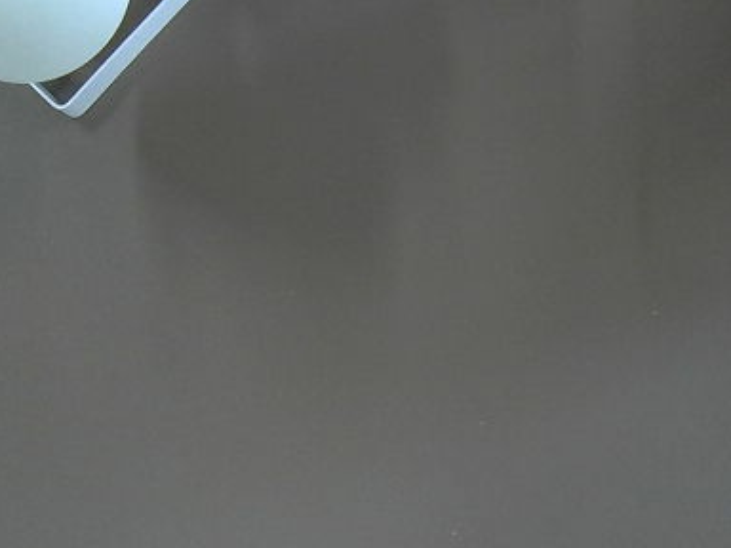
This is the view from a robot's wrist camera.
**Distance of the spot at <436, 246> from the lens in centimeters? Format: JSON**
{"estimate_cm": 38.6}

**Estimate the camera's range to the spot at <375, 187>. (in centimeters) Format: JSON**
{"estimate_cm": 39.2}

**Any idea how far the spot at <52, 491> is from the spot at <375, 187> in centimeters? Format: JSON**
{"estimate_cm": 19.5}

